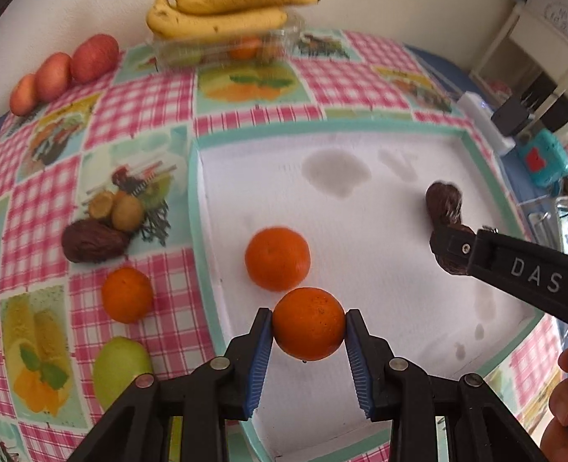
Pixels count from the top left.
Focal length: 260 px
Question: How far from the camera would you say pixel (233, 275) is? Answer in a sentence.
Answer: I'd say 16.6 cm.

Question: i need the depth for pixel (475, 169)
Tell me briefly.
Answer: 23.1 cm from the camera.

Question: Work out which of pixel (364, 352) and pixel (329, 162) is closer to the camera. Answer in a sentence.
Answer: That's pixel (364, 352).

